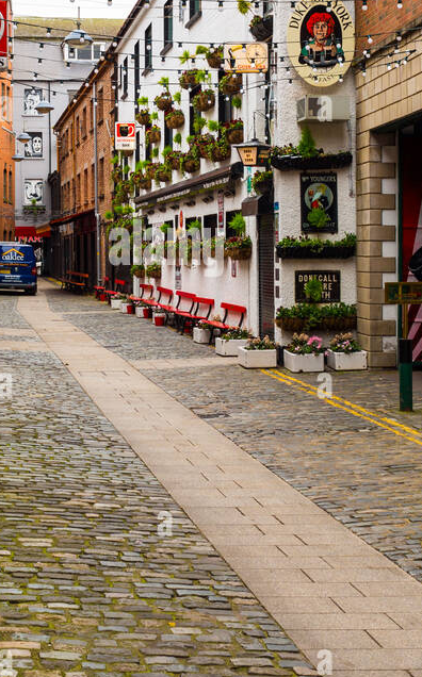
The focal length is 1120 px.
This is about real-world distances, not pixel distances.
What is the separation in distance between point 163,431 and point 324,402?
288 cm

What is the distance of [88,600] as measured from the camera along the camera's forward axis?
619 centimetres

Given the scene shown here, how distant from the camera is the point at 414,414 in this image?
42.9 ft

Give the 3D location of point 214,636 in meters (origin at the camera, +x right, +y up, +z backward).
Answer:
(0.02, -1.51, -5.74)

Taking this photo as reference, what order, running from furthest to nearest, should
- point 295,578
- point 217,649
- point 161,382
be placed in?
point 161,382 > point 295,578 > point 217,649

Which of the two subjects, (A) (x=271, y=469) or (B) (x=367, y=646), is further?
(A) (x=271, y=469)

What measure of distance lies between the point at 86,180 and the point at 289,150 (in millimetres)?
32122

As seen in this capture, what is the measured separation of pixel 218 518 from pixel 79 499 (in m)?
1.14

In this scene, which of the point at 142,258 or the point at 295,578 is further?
the point at 142,258

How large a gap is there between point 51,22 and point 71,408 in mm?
68704

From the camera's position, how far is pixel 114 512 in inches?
326

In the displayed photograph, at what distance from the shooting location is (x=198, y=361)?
63.1 ft

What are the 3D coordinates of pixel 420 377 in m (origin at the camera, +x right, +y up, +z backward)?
(3.12, -0.57, -16.86)

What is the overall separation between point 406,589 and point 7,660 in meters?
2.52

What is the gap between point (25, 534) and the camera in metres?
7.46

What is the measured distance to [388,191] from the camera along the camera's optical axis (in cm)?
1730

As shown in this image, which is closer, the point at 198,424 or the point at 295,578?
the point at 295,578

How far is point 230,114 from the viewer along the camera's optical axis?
22.8 metres

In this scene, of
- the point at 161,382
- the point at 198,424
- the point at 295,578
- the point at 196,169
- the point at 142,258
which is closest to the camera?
the point at 295,578

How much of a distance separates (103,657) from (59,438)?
607cm

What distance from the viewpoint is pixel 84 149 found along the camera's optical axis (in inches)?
1958

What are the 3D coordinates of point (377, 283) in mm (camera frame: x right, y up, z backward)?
(2563, 851, -17301)

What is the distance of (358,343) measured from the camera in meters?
17.8
